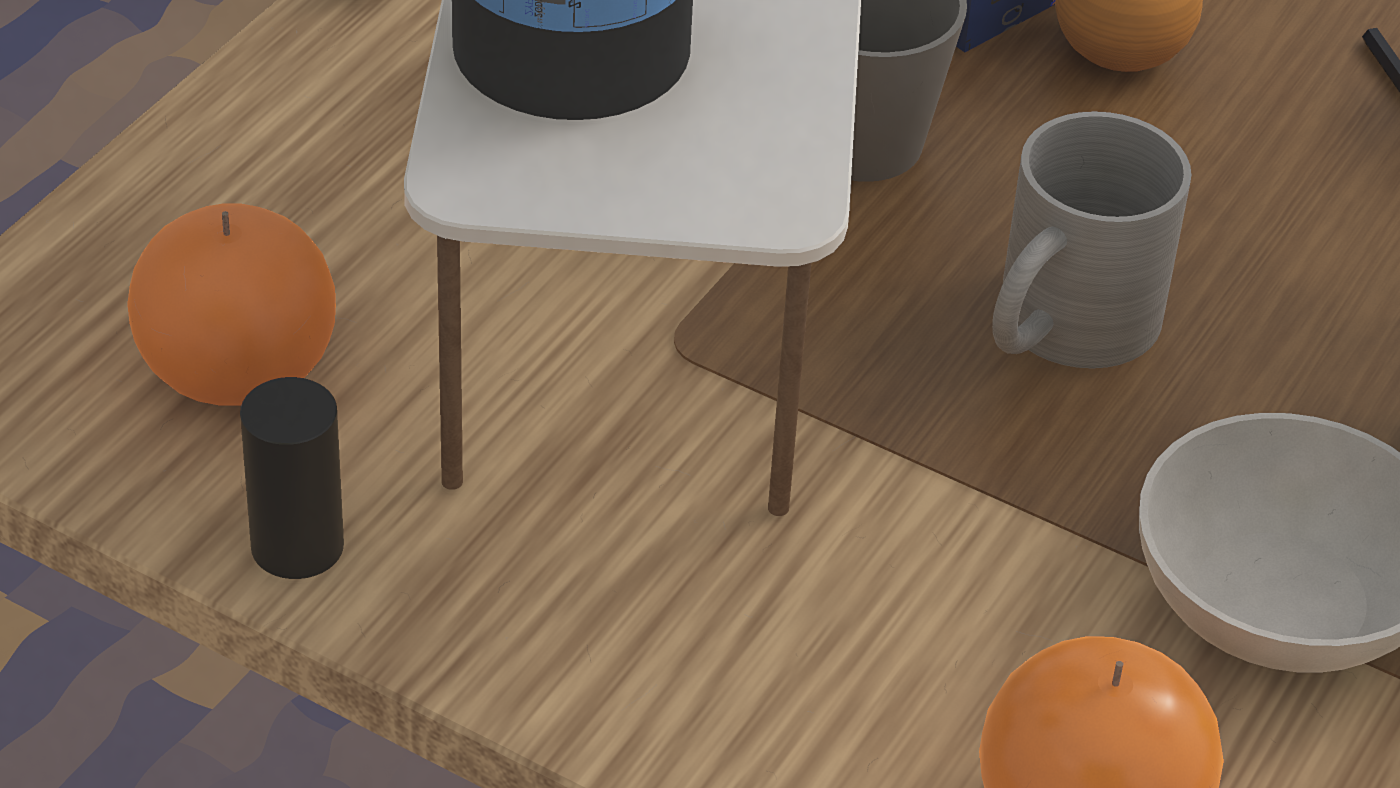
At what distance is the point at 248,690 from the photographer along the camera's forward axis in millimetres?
2205

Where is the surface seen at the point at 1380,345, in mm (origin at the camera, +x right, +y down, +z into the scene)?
(278, -20, 1302)

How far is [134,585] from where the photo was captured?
1197 millimetres

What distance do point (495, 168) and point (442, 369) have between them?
90 mm

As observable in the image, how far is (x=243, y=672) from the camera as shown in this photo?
221.6 cm

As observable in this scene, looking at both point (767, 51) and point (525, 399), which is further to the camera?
point (525, 399)

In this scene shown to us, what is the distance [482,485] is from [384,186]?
18.1 centimetres

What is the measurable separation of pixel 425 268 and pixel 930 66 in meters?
0.224

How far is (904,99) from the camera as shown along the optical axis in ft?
4.346

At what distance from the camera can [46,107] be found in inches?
104.10

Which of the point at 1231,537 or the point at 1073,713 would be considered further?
the point at 1231,537

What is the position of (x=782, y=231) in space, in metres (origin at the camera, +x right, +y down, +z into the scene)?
(0.029, -0.056, 1.109)

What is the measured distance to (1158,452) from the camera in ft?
4.109

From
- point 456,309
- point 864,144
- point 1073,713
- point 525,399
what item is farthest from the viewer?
point 864,144

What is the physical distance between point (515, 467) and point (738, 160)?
171 millimetres

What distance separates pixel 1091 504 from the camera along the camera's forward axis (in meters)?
1.230

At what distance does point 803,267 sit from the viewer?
3.707 ft

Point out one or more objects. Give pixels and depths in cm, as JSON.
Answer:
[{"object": "bowl", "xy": [1279, 539], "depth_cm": 121.5}, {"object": "cylinder", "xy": [292, 477], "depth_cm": 114.9}]
